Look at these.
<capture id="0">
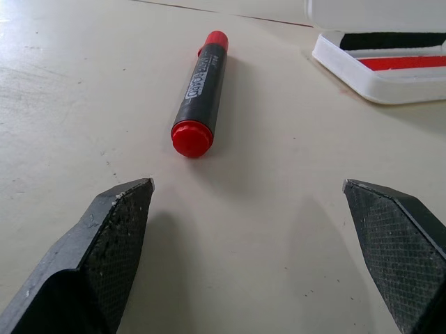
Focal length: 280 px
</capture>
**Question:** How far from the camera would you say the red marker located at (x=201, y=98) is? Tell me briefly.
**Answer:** 13.5 centimeters.

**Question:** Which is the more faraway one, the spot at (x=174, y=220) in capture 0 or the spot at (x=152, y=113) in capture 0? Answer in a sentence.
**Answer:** It would be the spot at (x=152, y=113) in capture 0.

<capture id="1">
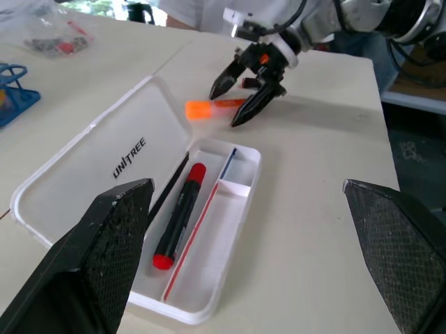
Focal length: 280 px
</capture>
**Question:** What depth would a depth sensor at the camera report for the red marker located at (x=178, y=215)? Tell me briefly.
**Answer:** About 25.7 centimeters.

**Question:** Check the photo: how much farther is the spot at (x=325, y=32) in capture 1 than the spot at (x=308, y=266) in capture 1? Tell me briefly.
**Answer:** Roughly 11.1 centimeters.

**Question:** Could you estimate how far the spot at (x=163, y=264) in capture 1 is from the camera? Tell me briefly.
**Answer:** About 22.7 centimeters from the camera.

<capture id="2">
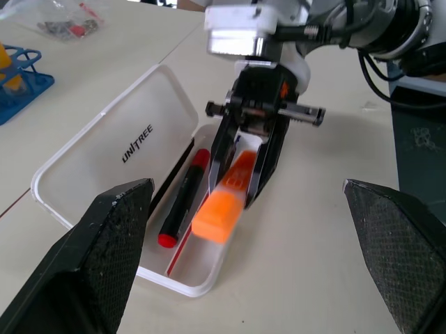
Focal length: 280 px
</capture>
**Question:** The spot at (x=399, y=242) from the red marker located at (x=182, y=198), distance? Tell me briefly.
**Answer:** Close to 22.3 centimeters.

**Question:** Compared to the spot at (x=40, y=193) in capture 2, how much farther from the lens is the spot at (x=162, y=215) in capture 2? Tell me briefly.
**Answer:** Just about 8.3 centimeters.

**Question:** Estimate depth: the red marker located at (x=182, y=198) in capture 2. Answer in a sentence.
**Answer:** Its depth is about 27.6 centimeters.

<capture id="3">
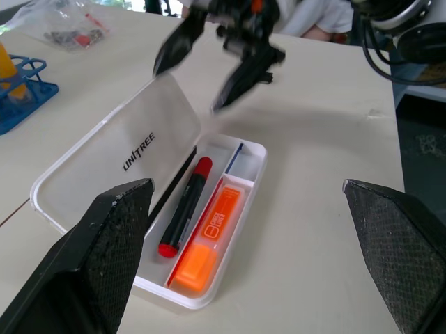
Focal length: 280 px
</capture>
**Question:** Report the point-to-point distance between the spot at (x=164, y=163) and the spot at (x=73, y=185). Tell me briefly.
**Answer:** Estimated: 10.2 centimeters.

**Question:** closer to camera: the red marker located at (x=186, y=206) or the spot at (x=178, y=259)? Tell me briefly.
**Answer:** The spot at (x=178, y=259), by the look of it.

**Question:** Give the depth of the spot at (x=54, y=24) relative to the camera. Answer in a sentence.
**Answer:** The depth is 55.9 centimeters.

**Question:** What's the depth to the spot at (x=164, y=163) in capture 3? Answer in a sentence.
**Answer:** The depth is 29.8 centimeters.

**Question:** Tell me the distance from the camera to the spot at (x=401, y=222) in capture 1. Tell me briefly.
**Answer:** About 7.0 centimeters.

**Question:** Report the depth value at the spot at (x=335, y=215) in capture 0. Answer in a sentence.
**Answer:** The depth is 11.4 centimeters.

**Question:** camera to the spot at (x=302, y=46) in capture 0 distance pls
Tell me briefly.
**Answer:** 24.0 centimeters.

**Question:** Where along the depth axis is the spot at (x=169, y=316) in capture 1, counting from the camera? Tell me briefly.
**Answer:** Somewhere near 20.9 centimeters.

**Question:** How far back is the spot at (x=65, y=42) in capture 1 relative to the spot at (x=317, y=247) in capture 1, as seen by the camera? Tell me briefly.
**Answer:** 27.9 centimeters.

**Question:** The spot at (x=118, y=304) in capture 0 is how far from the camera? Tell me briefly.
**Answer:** 7.1 centimeters from the camera.

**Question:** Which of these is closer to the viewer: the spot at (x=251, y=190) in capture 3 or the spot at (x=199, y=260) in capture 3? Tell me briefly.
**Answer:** Looks like the spot at (x=199, y=260) in capture 3.

